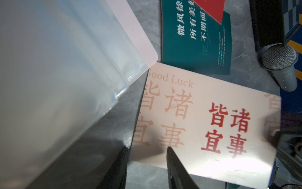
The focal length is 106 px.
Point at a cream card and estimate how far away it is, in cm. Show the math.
Pixel: (204, 106)
Opposite edges: (139, 110), (269, 141)
Size in pixels = √((269 − 139)² + (141 − 110)²) = 134 px
True size ≈ 14.3 cm
Distance from the camera = focal length × true size ÷ size in pixels = 106 × 14.3 ÷ 134 = 11.3 cm
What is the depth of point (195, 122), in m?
0.11
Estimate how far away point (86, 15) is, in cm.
7.9
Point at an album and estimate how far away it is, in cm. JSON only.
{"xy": [142, 40], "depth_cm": 10.2}
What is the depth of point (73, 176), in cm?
7.9
